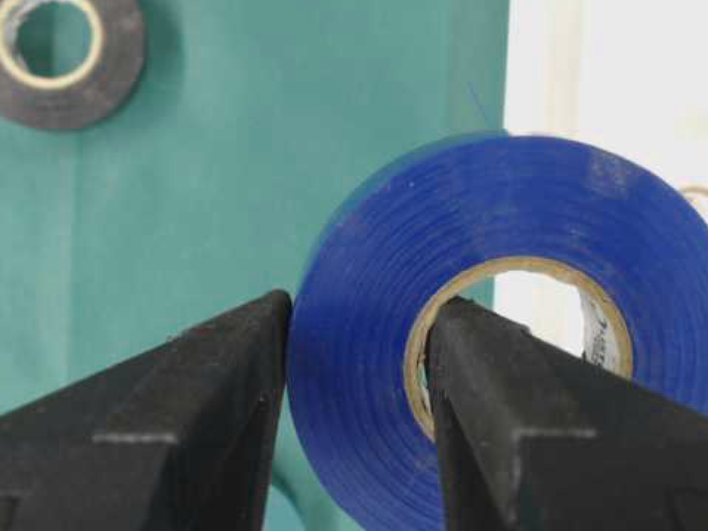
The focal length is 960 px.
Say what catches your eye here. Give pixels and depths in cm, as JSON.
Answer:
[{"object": "blue tape", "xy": [560, 204], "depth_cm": 13.7}, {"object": "smooth white plastic case", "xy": [677, 64], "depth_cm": 37.8}, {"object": "black tape roll", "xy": [49, 33], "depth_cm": 33.7}]

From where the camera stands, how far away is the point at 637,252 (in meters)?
0.139

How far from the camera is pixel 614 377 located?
0.347 feet

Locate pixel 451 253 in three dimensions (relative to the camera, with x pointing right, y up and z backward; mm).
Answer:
(14, 2, -138)

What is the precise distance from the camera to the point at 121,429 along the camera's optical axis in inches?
3.61

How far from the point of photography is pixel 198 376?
4.28 inches

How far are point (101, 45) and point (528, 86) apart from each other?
0.149 m

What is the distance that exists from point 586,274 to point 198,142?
9.36 inches

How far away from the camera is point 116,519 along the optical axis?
0.260ft

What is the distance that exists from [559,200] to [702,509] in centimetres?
6.6

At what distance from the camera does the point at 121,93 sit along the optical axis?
33.0 cm

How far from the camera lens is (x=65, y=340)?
356 millimetres

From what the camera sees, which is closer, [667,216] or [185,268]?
[667,216]

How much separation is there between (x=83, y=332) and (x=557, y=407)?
0.287 metres

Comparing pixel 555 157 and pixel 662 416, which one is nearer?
pixel 662 416

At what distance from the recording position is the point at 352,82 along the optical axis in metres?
0.360

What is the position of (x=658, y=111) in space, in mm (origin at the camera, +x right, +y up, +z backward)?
(117, 59, -372)

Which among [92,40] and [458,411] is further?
[92,40]
